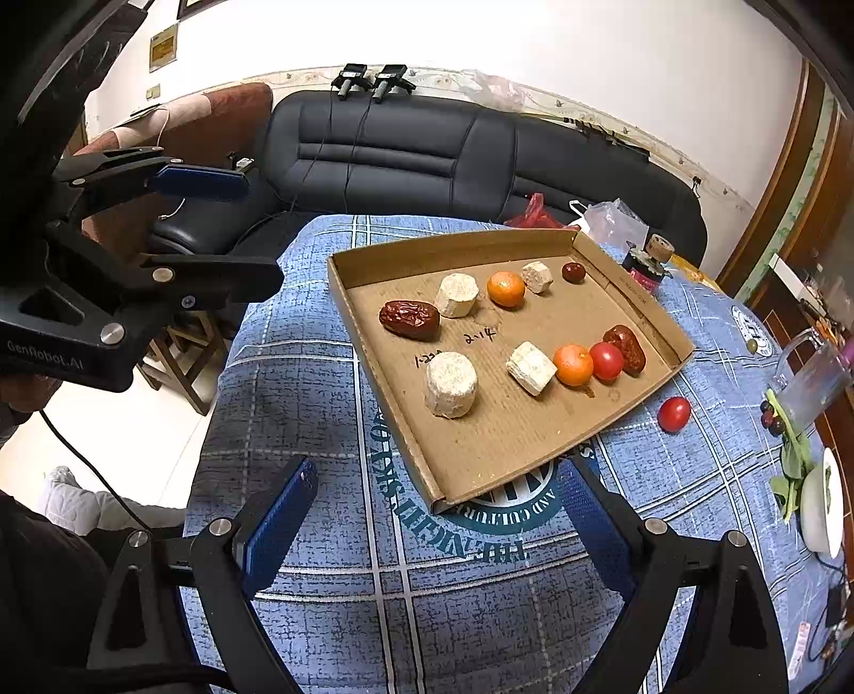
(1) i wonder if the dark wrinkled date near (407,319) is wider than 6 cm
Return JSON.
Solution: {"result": false}
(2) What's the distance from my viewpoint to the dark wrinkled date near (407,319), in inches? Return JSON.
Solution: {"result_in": 9.1}
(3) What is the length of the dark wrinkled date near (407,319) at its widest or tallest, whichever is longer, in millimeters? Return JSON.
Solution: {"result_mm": 45}
